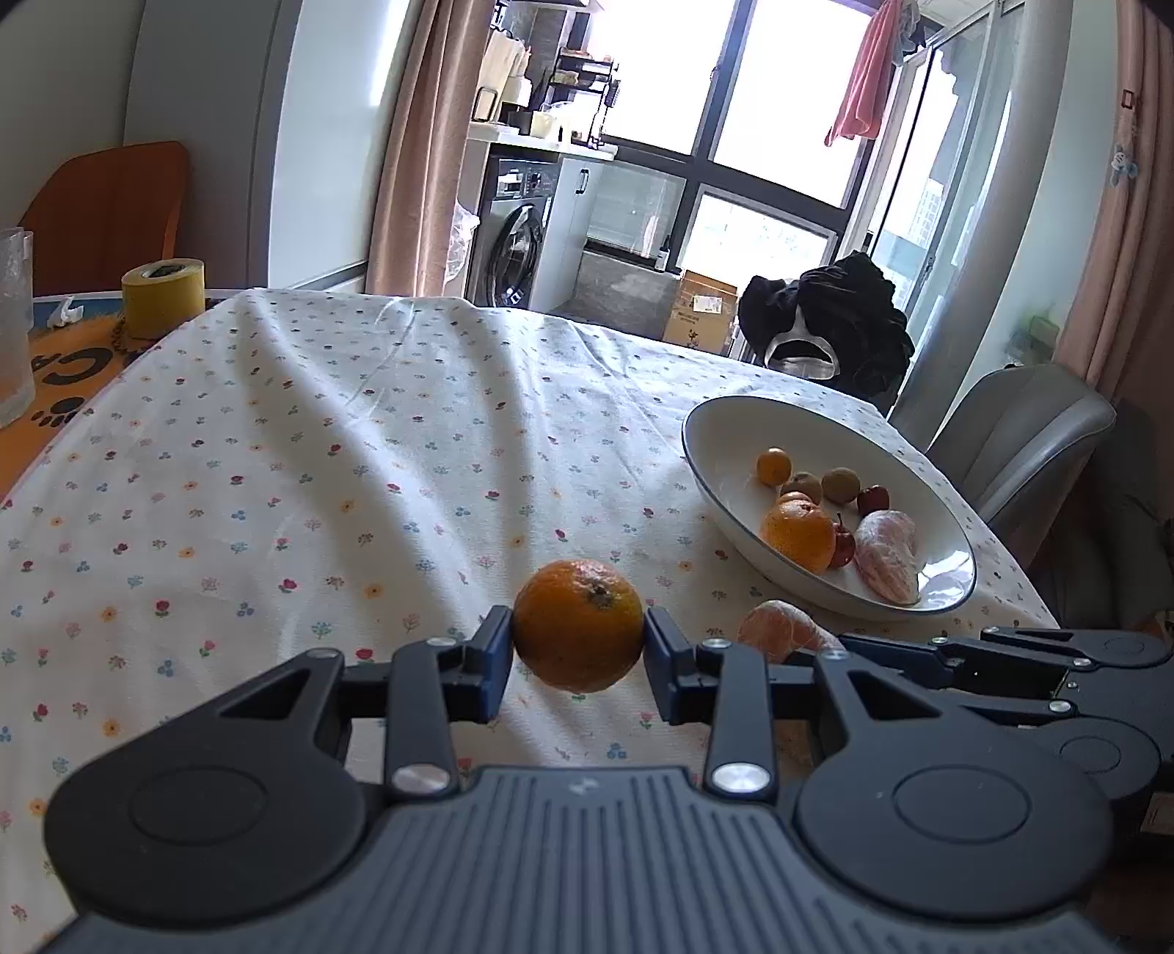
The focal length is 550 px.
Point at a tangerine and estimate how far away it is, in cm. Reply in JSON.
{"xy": [577, 614], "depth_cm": 13.1}
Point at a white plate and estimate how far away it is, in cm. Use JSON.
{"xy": [727, 432], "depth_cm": 34.7}
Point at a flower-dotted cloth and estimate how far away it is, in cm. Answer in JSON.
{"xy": [348, 472], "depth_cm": 24.9}
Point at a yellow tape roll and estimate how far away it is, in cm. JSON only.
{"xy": [161, 293], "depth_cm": 32.4}
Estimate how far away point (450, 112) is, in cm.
99.9
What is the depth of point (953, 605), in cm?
22.9
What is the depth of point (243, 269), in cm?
78.3
